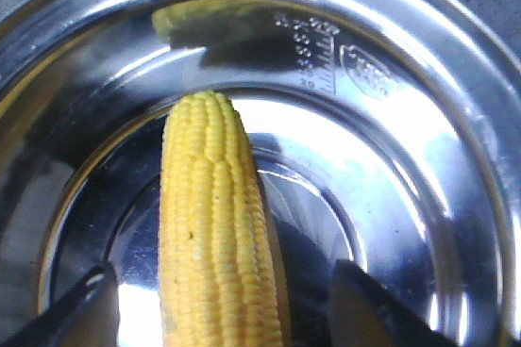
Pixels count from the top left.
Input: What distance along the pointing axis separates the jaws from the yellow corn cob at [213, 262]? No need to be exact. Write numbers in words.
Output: Four centimetres
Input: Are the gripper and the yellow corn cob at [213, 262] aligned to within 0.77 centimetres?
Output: No
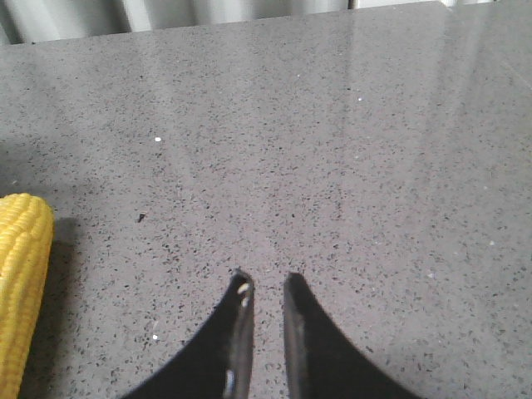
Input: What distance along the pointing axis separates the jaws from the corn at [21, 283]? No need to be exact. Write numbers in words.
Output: Nine centimetres
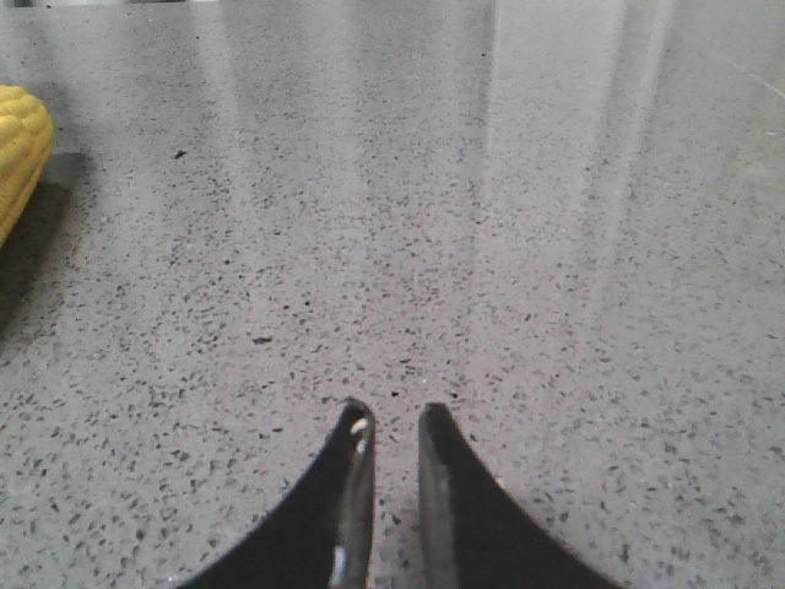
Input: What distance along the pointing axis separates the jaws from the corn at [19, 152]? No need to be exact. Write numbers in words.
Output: Fourteen centimetres
